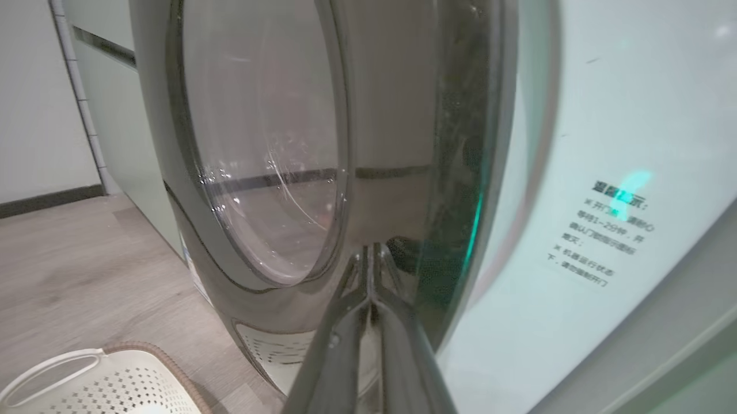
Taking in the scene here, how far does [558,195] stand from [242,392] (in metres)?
0.618

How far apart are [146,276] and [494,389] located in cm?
83.9

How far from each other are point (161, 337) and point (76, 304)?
234 millimetres

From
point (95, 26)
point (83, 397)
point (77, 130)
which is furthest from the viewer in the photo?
point (77, 130)

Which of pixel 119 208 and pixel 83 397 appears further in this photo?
pixel 119 208

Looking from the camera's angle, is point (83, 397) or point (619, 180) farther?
point (83, 397)

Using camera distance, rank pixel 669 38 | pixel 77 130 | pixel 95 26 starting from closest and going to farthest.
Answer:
pixel 669 38, pixel 95 26, pixel 77 130

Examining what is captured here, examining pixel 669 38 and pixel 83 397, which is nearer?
pixel 669 38

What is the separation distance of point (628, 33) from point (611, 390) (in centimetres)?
18.7

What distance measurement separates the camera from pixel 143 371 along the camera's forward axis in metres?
0.407

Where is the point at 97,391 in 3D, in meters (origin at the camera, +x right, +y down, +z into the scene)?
(-0.400, 0.274, 0.387)

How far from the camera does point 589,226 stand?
130 millimetres

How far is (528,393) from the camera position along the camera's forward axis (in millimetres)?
179

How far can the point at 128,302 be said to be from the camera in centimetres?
63.3

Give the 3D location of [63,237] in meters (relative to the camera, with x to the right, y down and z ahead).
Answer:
(-0.880, 0.089, 0.765)

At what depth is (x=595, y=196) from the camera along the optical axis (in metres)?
0.125

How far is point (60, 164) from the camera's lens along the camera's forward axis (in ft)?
2.745

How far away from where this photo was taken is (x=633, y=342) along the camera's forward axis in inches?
5.44

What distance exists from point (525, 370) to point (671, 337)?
0.258 ft

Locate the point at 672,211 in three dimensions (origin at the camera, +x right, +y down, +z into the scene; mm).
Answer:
(126, 2, 110)

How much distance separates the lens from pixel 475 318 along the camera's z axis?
0.186 m

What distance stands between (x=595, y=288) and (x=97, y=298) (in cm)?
90.7

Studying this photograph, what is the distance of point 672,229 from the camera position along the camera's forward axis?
0.112m
